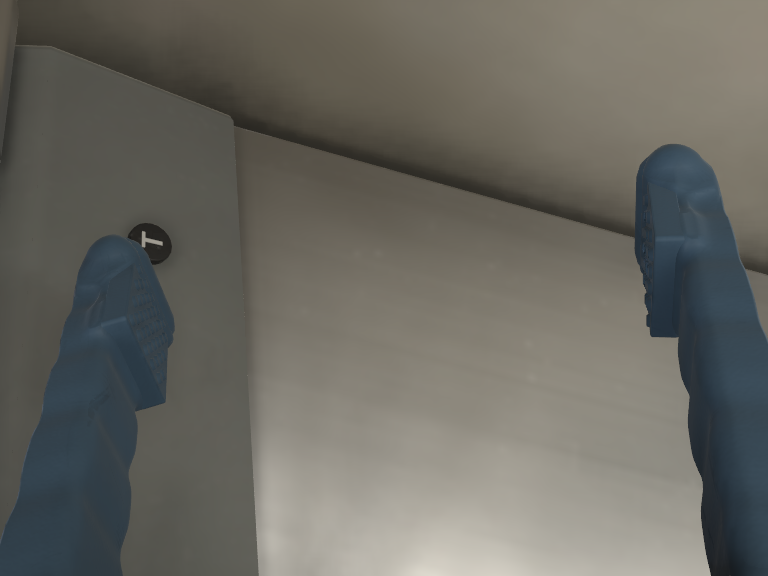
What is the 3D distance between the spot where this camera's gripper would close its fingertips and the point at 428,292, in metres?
0.186

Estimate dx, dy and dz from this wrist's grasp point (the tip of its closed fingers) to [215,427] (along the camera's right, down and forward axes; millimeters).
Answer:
(-68, 67, 85)

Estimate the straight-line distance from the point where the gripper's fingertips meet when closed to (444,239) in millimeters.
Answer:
204

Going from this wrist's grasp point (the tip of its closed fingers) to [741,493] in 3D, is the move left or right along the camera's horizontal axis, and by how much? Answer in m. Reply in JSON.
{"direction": "right", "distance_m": 0.043}

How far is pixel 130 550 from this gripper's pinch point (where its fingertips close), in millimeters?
140

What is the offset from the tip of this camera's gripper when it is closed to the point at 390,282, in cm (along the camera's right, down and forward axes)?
(0.2, 0.9, 18.3)

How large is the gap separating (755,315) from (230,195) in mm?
251

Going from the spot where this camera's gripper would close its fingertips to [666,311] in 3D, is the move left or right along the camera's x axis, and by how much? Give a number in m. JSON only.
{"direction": "right", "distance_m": 0.058}

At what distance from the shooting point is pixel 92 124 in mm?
281

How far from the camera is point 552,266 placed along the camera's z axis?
0.382m

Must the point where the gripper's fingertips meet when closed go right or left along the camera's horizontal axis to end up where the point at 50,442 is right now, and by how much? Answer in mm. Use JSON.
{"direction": "left", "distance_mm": 58}

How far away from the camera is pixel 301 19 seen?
32.3cm

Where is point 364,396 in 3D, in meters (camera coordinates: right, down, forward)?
(-0.010, 0.054, 0.328)

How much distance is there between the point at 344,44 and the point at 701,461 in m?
0.280

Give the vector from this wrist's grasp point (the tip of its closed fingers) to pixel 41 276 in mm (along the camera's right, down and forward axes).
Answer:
(-126, 8, 64)

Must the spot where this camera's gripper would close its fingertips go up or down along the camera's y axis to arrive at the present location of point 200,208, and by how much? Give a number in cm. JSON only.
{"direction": "up", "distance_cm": 2.4}

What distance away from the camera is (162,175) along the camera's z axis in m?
0.295

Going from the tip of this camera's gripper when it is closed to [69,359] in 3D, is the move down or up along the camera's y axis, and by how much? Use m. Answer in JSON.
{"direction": "down", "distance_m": 0.026}

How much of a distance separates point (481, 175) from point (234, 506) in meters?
0.239

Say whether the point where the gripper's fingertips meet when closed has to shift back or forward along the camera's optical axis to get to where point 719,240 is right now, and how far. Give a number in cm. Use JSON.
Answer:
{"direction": "back", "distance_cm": 4.7}
